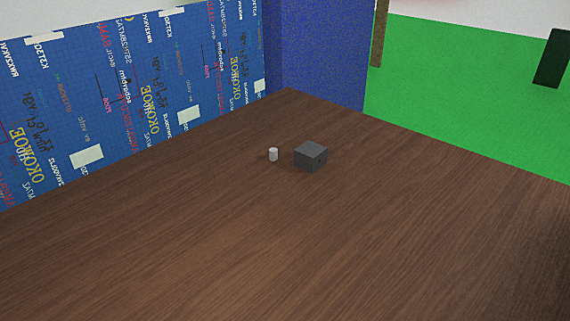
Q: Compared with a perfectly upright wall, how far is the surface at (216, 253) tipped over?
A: 90 degrees
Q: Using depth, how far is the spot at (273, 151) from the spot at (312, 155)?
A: 10.8cm
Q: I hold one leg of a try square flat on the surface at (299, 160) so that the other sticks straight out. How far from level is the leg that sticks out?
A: 0 degrees
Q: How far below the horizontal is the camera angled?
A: 34 degrees
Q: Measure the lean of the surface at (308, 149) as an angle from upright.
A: 90 degrees
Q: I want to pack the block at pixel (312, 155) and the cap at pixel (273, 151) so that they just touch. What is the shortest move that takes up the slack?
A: 4.9cm
